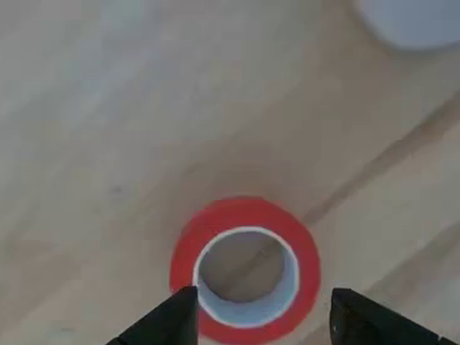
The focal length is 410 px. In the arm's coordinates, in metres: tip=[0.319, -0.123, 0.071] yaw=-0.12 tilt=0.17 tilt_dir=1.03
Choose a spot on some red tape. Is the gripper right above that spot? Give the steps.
Red tape: pixel (245, 268)
Going straight down, the gripper lands at: (235, 239)
Error right in the image: about 0.005 m
Error up in the image: about -0.014 m
Image right, in the arm's axes = (cos(yaw), sin(yaw)) = (cos(-0.12), sin(-0.12)) = (0.993, -0.120)
Image up, in the arm's axes = (-sin(yaw), cos(yaw)) = (0.120, 0.993)
Move = error right * image right + error up * image up = 0.005 * (0.993, -0.120) + (-0.014) * (0.120, 0.993) = (0.003, -0.015) m
Target = tip + move = (0.319, -0.123) + (0.003, -0.015) = (0.322, -0.138) m
Distance to move = sqrt(0.003^2 + (-0.015)^2) = 0.015 m
Lined up (within 0.02 m)? 0.015 < 0.02, so yes
